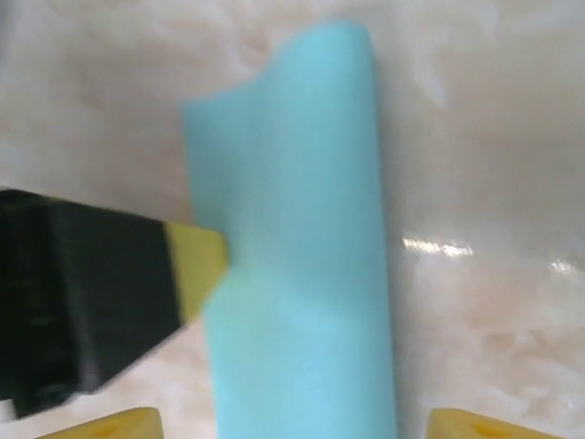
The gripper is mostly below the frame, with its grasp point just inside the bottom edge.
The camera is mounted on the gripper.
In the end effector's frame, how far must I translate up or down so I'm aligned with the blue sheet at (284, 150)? 35 millimeters up
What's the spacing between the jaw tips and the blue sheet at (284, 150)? roughly 99 millimeters
